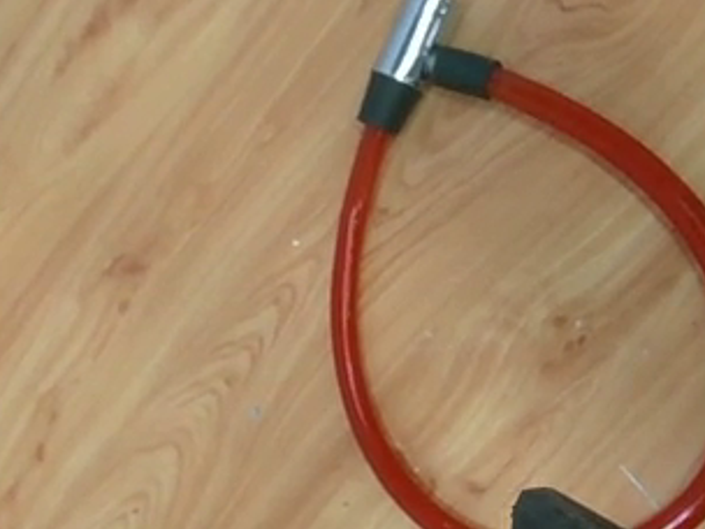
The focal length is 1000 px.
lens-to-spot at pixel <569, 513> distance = 13 centimetres.
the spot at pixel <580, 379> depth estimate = 42 centimetres.
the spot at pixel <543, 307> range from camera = 43 centimetres.
